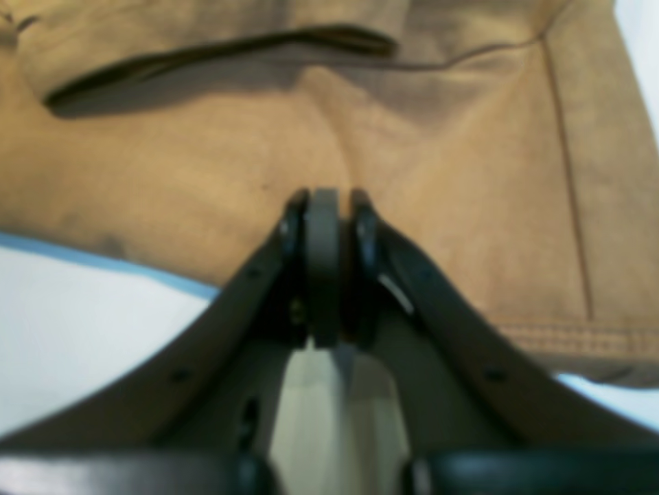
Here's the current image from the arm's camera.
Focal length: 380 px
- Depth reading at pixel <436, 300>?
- 7.4 centimetres
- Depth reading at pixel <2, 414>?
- 14.2 centimetres
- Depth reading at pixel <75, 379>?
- 14.0 centimetres
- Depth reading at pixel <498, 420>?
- 4.9 centimetres
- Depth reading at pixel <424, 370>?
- 6.9 centimetres
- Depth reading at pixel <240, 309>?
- 7.4 centimetres
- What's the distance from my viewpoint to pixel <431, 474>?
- 3.9 centimetres
